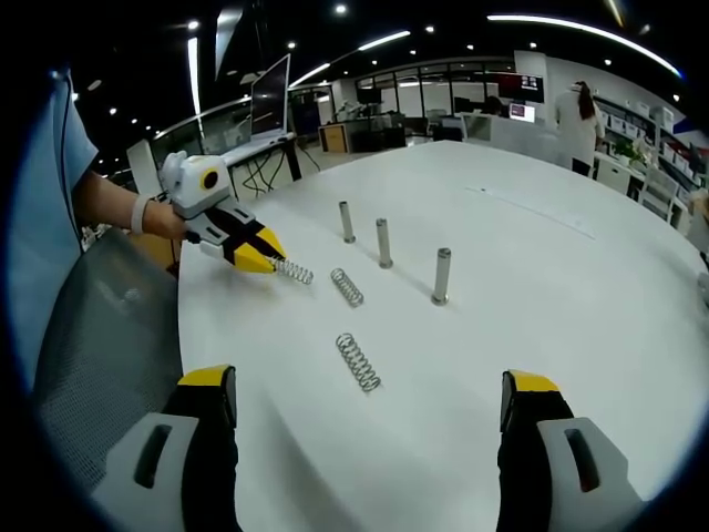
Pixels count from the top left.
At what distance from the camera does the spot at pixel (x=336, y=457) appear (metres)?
Roughly 0.122 metres.
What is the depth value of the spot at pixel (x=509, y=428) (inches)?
Approximately 2.3 inches.
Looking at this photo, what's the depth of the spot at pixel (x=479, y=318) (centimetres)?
It's roughly 19.6 centimetres from the lens.
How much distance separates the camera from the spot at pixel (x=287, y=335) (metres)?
Around 0.214 metres.
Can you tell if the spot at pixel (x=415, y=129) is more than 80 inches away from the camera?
Yes
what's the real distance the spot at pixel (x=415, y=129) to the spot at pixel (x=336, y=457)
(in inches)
227.2 inches or so.
